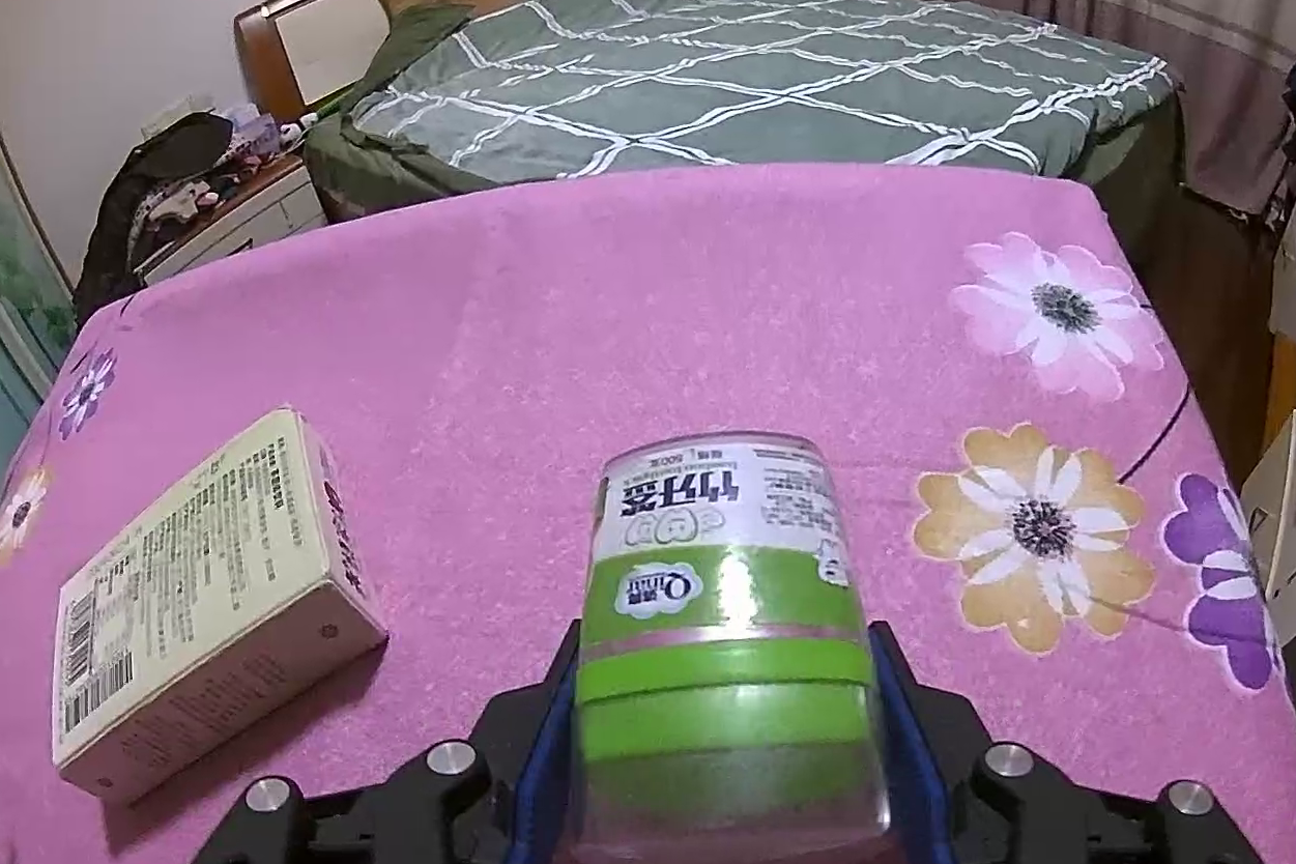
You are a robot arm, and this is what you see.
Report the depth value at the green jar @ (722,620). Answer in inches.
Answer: 3.5 inches.
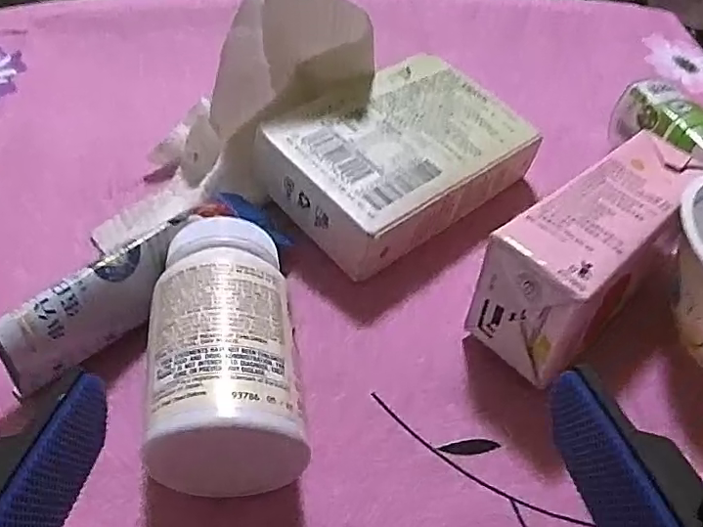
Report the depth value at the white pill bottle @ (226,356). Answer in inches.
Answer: 6.2 inches.
